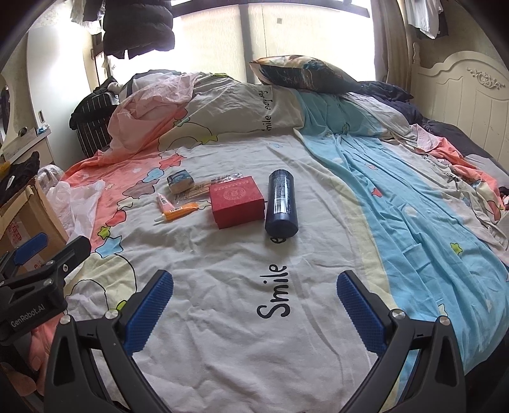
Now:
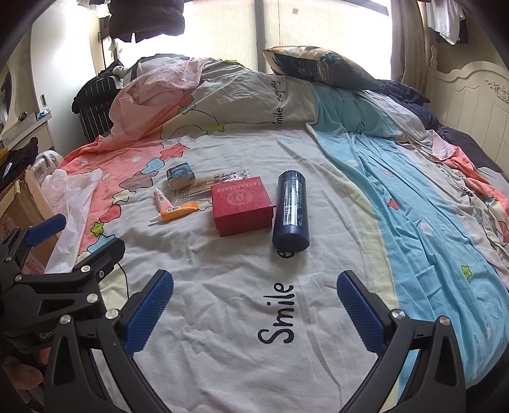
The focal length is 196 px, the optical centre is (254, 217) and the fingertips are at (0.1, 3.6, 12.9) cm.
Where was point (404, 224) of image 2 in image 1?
[388, 208]
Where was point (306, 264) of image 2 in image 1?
[297, 247]
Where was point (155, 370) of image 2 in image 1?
[163, 351]
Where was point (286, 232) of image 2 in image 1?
[277, 219]
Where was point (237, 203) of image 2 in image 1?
[232, 198]
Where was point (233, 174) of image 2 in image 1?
[227, 177]
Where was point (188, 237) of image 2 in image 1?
[190, 231]
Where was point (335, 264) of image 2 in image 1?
[323, 246]
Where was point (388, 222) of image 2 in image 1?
[372, 208]
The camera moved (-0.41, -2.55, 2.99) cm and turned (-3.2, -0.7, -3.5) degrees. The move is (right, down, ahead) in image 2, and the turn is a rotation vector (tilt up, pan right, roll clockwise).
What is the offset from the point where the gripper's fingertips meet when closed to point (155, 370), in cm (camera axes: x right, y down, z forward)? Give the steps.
Same point in image 1: (163, 351)
Lens distortion: too large to triangulate
Depth ~ 12.6 cm
Right of the camera ~ -9.5 cm
Down from the camera ~ 14.7 cm
Offset = (right, down, depth) - fingertips = (-9.5, 14.7, 12.6) - (0.1, 3.6, 12.9) = (-9.6, 11.1, -0.3) cm
Would the fingertips close on that exact spot? no
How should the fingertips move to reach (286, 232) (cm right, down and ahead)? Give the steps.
Same point in image 1: (277, 219)
Lens distortion: small
Without the rotation = (277, 219) rotated by (3.2, 0.7, 3.5) degrees = (280, 210)
Disparity in y = 210 - 232 = -22 px
Pixels from centre = 210 - 217 = -7 px
Depth = (focal length * move down - pixels from centre * move ahead) / disparity = (196 * (-2.55) - (-7) * 2.99) / (-22) = (-499.8 - (-20.93)) / (-22) = -478.87 / (-22) = 21.8 cm
Right of the camera = (x - centre x) * depth / focal length = (286 - 254) * 21.8 / 196 = 3.6 cm
Down from the camera = (y - centre y) * depth / focal length = (232 - 217) * 21.8 / 196 = 1.7 cm
Offset = (right, down, depth) - fingertips = (3.6, 1.7, 21.8) - (0.1, 3.6, 12.9) = (3.5, -1.9, 8.9) cm
Would the fingertips close on that exact spot? no
